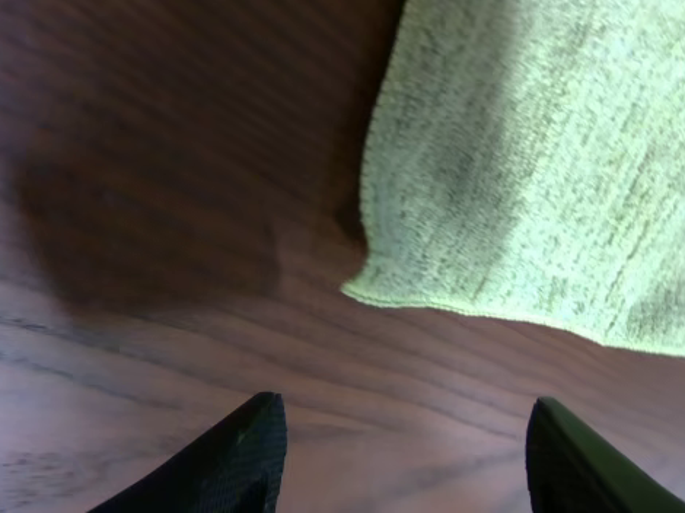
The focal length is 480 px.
The move that takes the tool tip to the cloth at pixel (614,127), in its own frame, is 76 mm right, 38 mm up and 99 mm forward.
